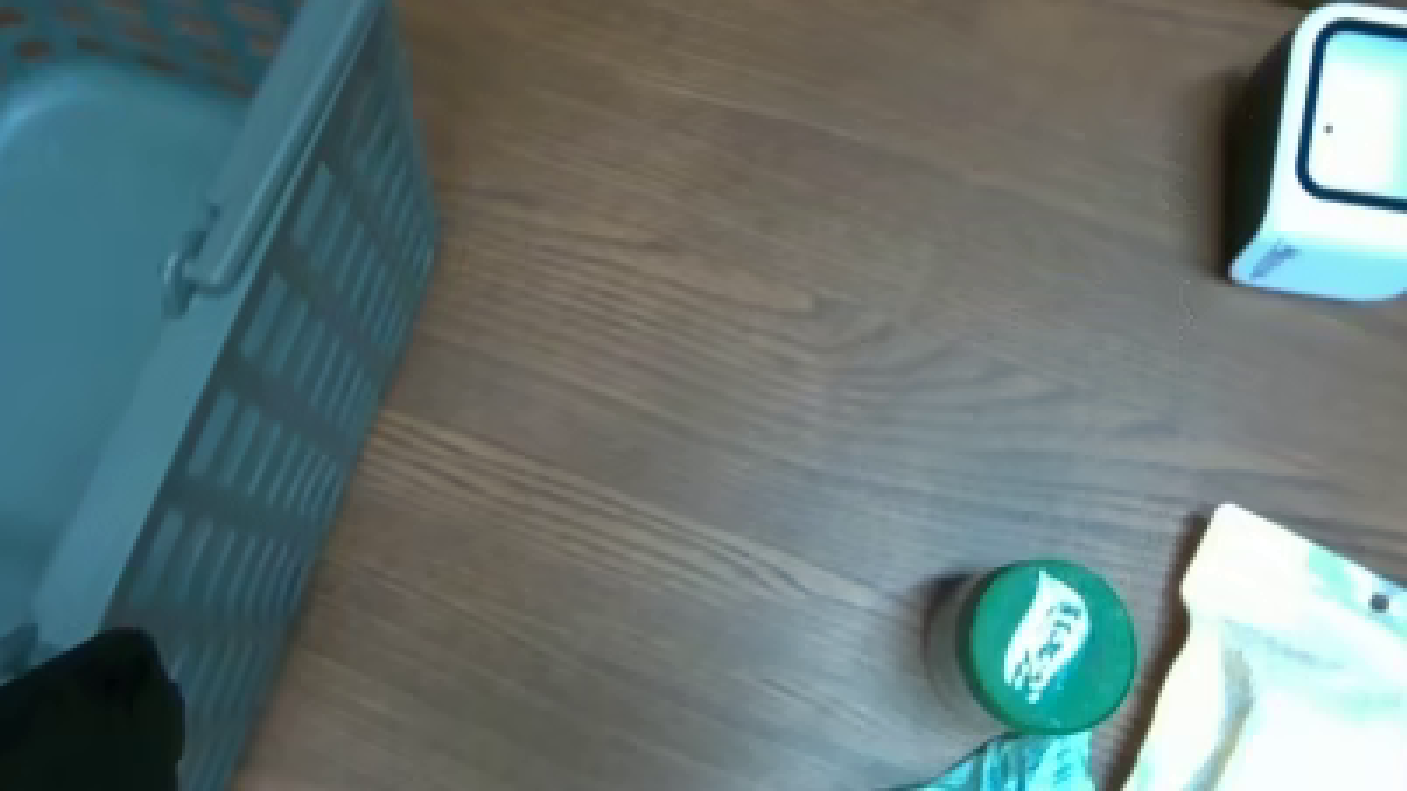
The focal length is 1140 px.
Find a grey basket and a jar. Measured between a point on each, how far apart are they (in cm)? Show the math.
Grey basket: pixel (36, 236), depth ≈ 52.9 cm
Jar: pixel (1034, 635), depth ≈ 43.5 cm
Gap in the image plane ≈ 47.1 cm
Depth gap = 52.9 - 43.5 = 9.4 cm
Total distance = sqrt(gap in the image plane^2 + depth gap^2) = sqrt(47.1^2 + 9.4^2) = 48.0 cm
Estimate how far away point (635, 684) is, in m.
0.503
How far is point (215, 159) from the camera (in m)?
0.544
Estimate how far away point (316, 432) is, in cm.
41.8
